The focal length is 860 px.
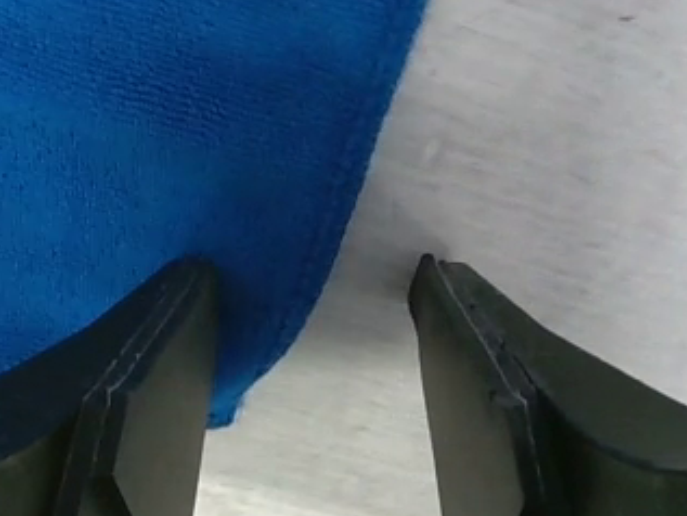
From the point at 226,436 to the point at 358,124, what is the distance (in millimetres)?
74

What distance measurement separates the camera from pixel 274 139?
0.134 m

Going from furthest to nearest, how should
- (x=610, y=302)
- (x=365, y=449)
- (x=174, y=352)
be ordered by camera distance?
(x=365, y=449) > (x=610, y=302) > (x=174, y=352)

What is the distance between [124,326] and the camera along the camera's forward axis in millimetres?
107

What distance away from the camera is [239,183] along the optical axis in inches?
5.45

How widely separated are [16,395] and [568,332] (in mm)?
104

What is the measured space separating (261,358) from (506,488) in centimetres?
7.6

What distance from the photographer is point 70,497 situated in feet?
0.231

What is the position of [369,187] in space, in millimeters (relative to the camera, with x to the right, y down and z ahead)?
(4, -12, 142)

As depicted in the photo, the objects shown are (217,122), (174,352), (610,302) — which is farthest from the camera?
(610,302)

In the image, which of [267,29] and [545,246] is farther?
[545,246]

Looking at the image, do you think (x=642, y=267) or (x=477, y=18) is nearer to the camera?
(x=477, y=18)

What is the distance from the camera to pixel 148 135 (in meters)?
0.133

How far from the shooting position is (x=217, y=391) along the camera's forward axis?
0.534 feet

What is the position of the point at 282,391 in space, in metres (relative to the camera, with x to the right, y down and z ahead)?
(-0.012, 0.025, 0.168)

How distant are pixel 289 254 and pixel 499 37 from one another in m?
0.050

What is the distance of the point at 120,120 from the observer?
5.17 inches

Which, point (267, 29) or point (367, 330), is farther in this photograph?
point (367, 330)

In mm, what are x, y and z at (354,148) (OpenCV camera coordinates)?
(2, -18, 136)

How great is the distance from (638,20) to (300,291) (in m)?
0.071

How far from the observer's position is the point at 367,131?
0.134 meters

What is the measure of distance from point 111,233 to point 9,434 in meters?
0.073

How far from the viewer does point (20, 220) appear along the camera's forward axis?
0.142m
